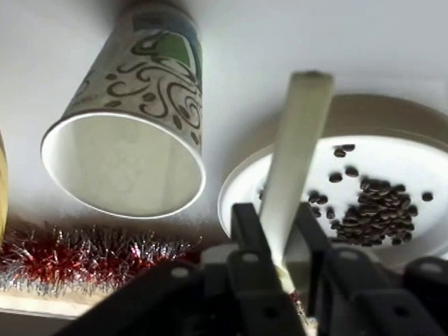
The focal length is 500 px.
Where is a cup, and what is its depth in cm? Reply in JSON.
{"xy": [129, 180], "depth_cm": 29.1}
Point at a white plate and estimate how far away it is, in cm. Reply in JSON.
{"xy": [429, 168], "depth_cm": 38.9}
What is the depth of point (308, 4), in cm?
29.6
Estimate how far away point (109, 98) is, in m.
0.24
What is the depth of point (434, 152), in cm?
35.0
